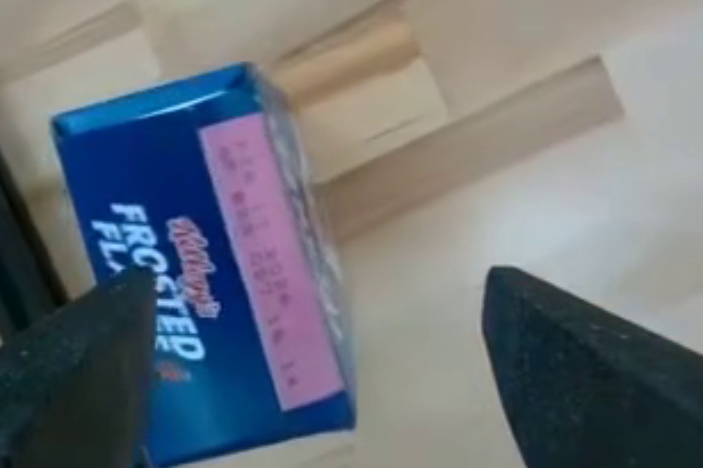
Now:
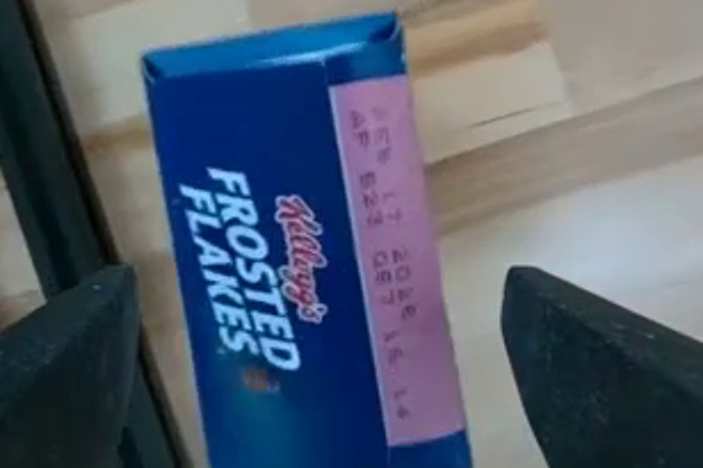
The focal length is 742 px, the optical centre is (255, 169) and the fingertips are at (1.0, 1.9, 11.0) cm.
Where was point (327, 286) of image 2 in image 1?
[217, 287]
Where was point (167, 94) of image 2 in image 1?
[73, 149]
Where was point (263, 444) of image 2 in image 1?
[183, 424]
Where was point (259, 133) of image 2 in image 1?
[150, 171]
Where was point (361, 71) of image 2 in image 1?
[225, 113]
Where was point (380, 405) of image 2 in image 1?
[271, 377]
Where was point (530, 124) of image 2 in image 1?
[416, 132]
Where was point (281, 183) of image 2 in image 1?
[172, 209]
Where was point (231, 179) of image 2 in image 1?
[131, 211]
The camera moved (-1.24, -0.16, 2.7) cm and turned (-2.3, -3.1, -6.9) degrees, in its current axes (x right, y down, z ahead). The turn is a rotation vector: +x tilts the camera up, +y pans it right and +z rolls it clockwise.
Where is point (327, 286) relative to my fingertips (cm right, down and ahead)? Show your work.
In image 1: (217, 287)
Lens distortion: small
Without the rotation = (217, 287) rotated by (2.3, 3.1, 6.9) degrees = (245, 254)
Shift in x = 245 − 327 = -82 px
Pixels from centre = 245 − 255 = -10 px
Depth = (focal length × move right − pixels from centre × move ahead) ÷ shift = (742 × (-1.24) − (-10) × 2.7) ÷ (-82) = (-920.08 − (-27)) ÷ (-82) = -893.08 ÷ (-82) = 10.9 cm
Right of the camera = (x − centre x) × depth ÷ focal length = (327 − 255) × 10.9 ÷ 742 = 1.1 cm
Down from the camera = (y − centre y) × depth ÷ focal length = (286 − 169) × 10.9 ÷ 742 = 1.7 cm
From the fingertips = (right, down, depth) − fingertips = (1.1, 1.7, 10.9) − (1.0, 1.9, 11.0) = (0.1, -0.2, -0.1) cm
Between the fingers? yes
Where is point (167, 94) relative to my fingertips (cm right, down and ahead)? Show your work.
In image 1: (73, 149)
Lens distortion: small
Without the rotation = (73, 149) rotated by (2.3, 3.1, 6.9) degrees = (120, 100)
Shift in x = 120 − 167 = -47 px
Pixels from centre = 120 − 255 = -135 px
Depth = (focal length × move right − pixels from centre × move ahead) ÷ shift = (742 × (-1.24) − (-135) × 2.7) ÷ (-47) = (-920.08 − (-364.5)) ÷ (-47) = -555.58 ÷ (-47) = 11.8 cm
Right of the camera = (x − centre x) × depth ÷ focal length = (167 − 255) × 11.8 ÷ 742 = -1.4 cm
Down from the camera = (y − centre y) × depth ÷ focal length = (94 − 169) × 11.8 ÷ 742 = -1.2 cm
From the fingertips = (right, down, depth) − fingertips = (-1.4, -1.2, 11.8) − (1.0, 1.9, 11.0) = (-2.4, -3.1, 0.8) cm
Between the fingers? no
